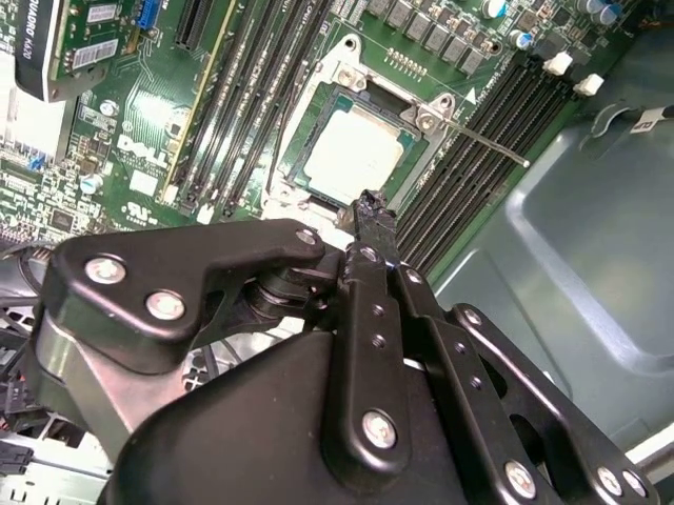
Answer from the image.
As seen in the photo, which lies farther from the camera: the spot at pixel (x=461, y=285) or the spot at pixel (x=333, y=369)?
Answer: the spot at pixel (x=461, y=285)
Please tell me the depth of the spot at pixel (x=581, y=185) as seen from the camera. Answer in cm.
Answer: 19.9cm
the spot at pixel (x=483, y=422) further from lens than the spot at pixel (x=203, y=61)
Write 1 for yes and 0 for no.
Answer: 0
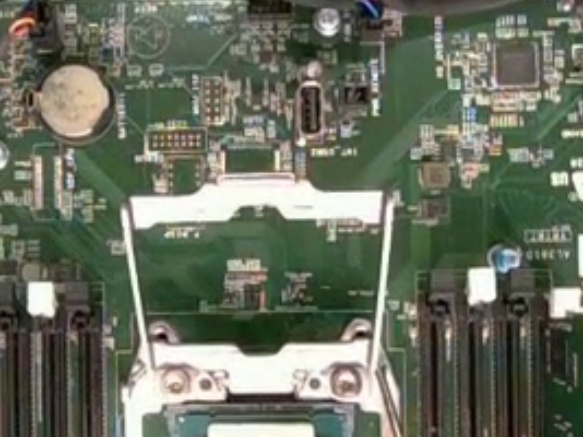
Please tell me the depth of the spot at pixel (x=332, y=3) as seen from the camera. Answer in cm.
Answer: 23.1cm
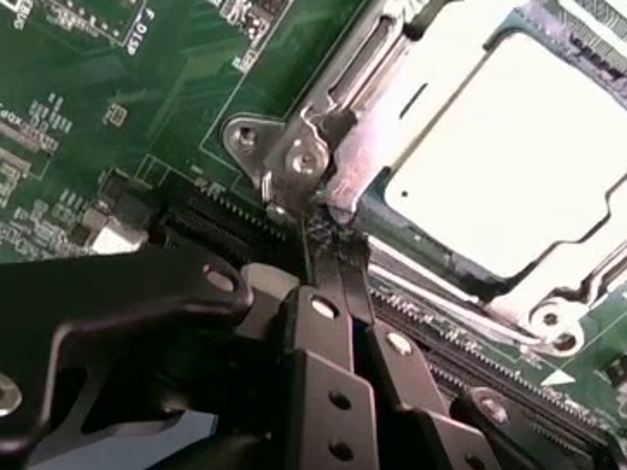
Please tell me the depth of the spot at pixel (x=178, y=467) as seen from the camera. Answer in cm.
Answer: 7.8cm
